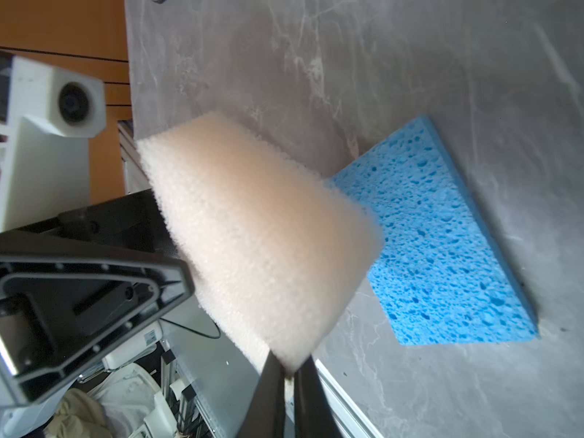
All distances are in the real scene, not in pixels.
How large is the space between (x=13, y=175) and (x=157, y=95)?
0.866 ft

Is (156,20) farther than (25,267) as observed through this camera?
Yes

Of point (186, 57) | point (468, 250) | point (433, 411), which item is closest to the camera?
point (468, 250)

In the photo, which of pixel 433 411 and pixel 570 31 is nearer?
pixel 570 31

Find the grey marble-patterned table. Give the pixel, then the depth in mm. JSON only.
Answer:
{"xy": [439, 76], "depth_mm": 129}

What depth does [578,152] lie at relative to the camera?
10.6 centimetres

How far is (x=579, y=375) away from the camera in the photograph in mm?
129

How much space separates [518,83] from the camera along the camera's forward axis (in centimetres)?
11.1

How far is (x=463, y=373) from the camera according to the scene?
167mm

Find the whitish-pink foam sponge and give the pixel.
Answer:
(257, 242)

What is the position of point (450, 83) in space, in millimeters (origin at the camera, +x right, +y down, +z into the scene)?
(82, -66, 126)

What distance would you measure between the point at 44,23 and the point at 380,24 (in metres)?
0.47

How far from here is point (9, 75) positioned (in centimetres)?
11.2

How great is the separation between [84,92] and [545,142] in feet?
0.78

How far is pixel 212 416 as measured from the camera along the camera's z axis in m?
0.59

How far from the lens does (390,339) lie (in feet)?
0.65

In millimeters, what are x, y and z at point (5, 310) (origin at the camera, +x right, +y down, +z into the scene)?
(-109, 33, 93)

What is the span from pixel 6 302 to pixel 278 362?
0.11 metres

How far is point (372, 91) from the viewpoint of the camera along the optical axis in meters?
0.15
